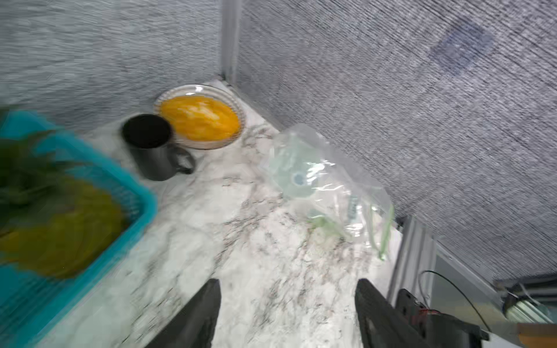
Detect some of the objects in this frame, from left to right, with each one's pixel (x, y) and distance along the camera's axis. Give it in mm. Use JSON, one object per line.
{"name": "black mug", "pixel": [148, 138], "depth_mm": 359}
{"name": "yellow food item", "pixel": [195, 118], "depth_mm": 423}

